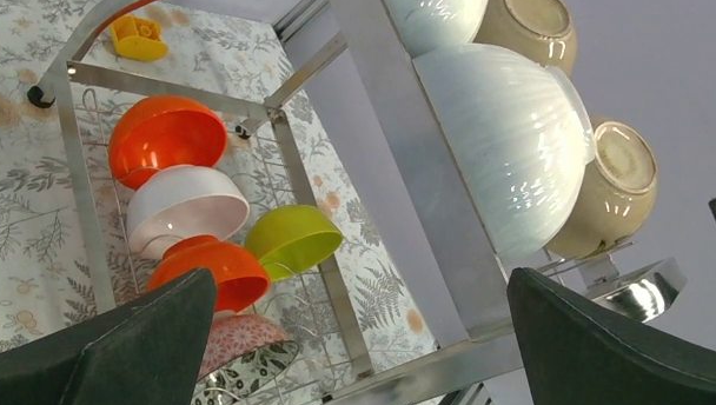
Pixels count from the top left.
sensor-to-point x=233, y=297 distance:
0.45m
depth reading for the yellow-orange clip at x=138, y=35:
0.60m
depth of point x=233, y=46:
0.80m
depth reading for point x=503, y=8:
0.37m
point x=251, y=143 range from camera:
0.73m
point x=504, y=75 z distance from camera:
0.23m
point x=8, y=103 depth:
0.49m
